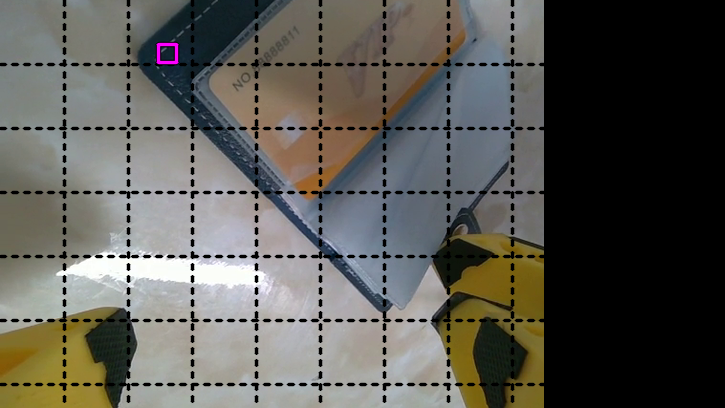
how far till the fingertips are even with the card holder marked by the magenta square ~0.031 m.
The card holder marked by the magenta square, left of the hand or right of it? Left.
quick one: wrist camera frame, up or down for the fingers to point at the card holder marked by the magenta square Up.
